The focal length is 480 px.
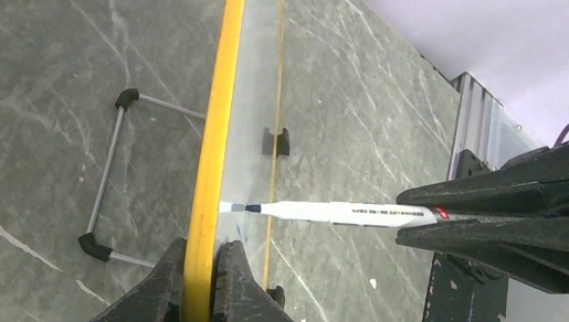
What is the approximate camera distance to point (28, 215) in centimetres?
31.6

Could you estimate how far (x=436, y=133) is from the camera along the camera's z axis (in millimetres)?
706

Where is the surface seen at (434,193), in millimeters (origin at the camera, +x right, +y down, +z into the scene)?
(62, 14, 208)

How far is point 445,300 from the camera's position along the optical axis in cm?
54.5

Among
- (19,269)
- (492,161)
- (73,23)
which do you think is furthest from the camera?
(492,161)

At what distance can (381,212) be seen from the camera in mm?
203

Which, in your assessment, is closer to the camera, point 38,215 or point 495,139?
point 38,215

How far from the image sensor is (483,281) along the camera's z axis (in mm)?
599

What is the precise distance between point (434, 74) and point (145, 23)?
1.605 ft

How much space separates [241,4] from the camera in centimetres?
15.2

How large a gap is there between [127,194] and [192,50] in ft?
0.61

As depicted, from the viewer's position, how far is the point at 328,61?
0.62m

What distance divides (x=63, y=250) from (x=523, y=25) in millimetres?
733

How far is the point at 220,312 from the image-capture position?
0.09m

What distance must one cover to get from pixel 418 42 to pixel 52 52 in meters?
0.62

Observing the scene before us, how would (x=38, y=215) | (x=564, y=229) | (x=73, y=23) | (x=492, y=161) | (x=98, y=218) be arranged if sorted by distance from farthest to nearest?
1. (x=492, y=161)
2. (x=73, y=23)
3. (x=98, y=218)
4. (x=38, y=215)
5. (x=564, y=229)

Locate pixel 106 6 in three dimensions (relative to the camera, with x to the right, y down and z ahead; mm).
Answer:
(-169, -147, 444)

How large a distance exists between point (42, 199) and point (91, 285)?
0.07 metres

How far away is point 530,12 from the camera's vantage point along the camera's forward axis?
0.76 meters

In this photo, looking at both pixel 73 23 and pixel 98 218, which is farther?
pixel 73 23

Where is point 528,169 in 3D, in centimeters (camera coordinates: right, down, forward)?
(9.3, 0.4, 19.5)

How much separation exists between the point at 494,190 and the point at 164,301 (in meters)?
0.15

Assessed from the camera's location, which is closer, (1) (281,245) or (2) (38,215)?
(2) (38,215)
